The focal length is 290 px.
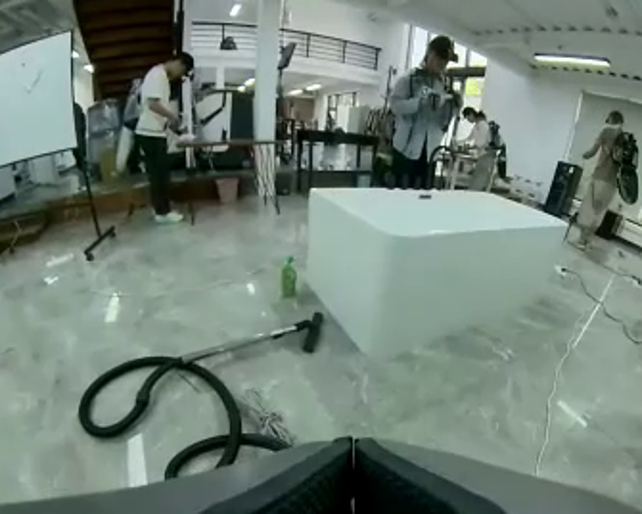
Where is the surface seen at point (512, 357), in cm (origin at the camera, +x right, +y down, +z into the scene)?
(94.0, 47.7, 118.9)

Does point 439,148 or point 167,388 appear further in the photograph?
point 439,148

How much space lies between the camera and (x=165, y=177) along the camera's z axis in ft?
8.927

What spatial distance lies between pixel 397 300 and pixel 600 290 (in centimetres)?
230.5

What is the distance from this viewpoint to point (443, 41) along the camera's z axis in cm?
155.5

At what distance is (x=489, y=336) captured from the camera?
133.7 cm

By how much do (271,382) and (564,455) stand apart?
1169mm

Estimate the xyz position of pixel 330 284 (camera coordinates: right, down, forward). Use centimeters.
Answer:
(4.8, 14.1, 147.2)

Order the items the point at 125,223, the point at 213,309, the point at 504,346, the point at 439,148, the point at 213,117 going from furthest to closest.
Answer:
the point at 213,117 → the point at 125,223 → the point at 439,148 → the point at 213,309 → the point at 504,346

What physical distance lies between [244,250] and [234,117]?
243.2 cm

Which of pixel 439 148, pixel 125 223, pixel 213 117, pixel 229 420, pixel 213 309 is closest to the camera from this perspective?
pixel 229 420

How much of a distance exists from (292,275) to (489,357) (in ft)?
3.657

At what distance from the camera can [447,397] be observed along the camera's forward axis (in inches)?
38.98

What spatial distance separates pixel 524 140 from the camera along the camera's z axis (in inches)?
200.99

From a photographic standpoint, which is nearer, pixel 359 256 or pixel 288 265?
pixel 359 256

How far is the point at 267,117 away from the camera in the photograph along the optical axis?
356.8 centimetres

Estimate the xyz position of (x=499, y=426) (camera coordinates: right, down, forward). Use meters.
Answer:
(0.661, 0.621, 0.847)

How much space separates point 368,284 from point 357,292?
114 millimetres

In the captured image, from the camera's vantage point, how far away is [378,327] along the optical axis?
3.673 ft

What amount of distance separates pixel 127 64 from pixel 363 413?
5.660 m

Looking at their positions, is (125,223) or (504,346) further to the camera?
(125,223)

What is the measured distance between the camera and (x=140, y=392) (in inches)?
36.63

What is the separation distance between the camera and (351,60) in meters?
6.457
